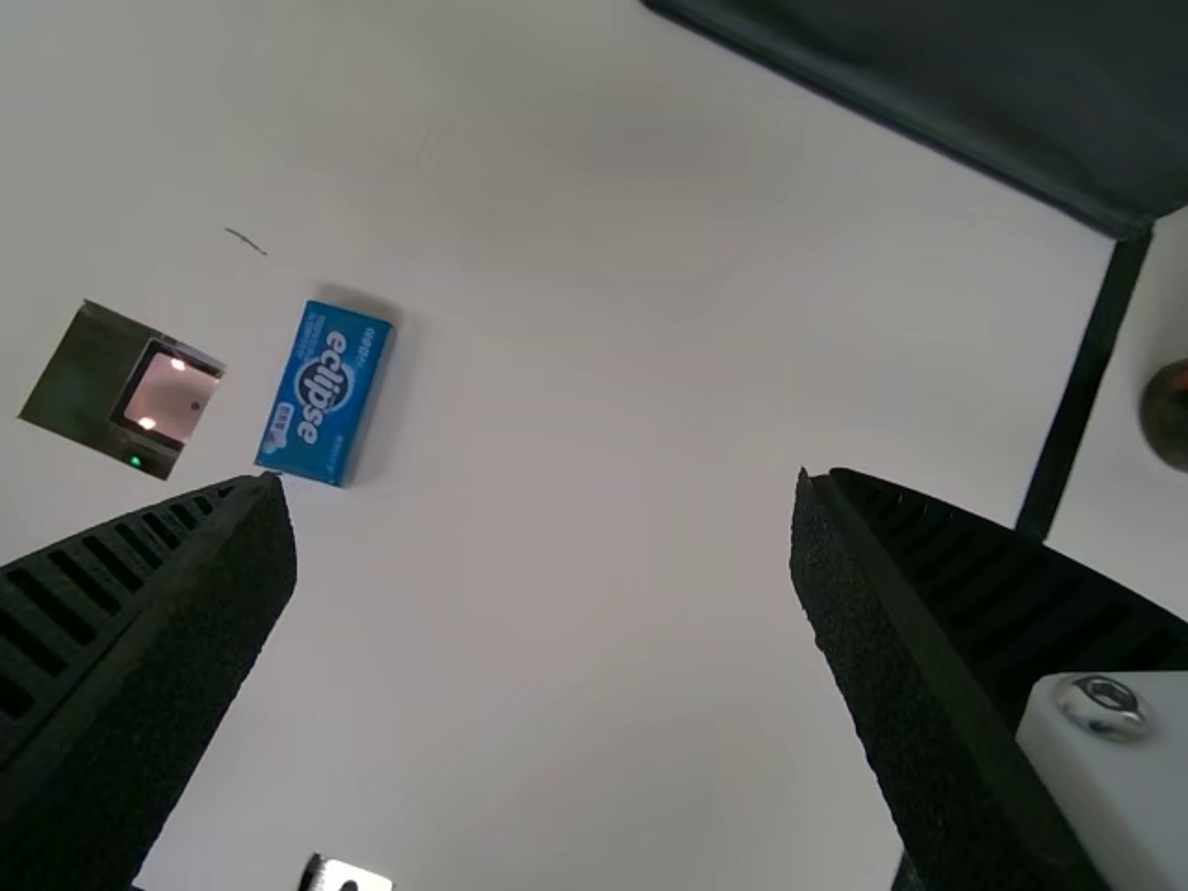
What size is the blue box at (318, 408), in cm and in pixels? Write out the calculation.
Actual size: about 7.6 cm
Edges: (298, 473), (349, 310)
Size in the image = sqrt((349 - 298)^2 + (473 - 310)^2) = 171 px
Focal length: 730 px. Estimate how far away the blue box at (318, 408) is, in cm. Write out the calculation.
Distance from the camera = focal length * actual size / size in the image = 730 * 7.6 / 171 = 32.4 cm
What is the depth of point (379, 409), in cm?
34.5
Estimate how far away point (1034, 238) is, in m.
0.39
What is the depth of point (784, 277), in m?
0.37
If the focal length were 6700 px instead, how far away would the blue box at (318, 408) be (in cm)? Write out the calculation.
Distance from the camera = focal length * actual size / size in the image = 6700 * 7.6 / 171 = 297.8 cm
